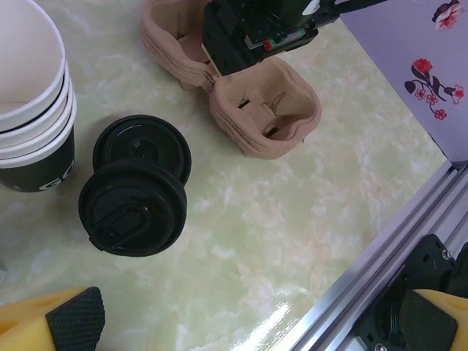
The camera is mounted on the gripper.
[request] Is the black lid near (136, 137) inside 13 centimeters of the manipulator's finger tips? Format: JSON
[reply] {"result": false}
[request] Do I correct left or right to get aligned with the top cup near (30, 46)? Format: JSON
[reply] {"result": "left"}
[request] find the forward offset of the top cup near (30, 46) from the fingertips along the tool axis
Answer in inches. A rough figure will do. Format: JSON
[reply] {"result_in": 5}
